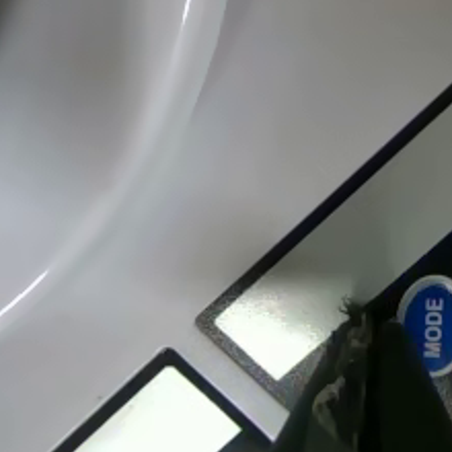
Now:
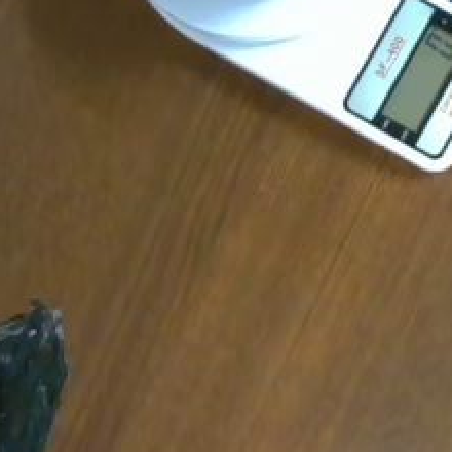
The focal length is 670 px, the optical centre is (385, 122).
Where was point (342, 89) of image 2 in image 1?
out of view
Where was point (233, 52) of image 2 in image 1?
out of view
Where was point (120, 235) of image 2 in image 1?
out of view
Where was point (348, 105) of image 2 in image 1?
out of view
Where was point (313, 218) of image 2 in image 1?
out of view
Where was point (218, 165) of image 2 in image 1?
out of view
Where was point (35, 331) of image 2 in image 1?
on the gripper
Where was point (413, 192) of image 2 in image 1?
out of view
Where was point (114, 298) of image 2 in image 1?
out of view
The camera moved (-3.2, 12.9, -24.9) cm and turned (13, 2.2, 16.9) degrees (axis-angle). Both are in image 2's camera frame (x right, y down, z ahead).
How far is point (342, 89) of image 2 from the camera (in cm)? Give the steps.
Same point in image 1: out of view, so can't triangulate
Depth ~ 33.0 cm
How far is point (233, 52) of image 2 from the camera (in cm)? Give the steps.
Same point in image 1: out of view, so can't triangulate
Depth ~ 33.6 cm
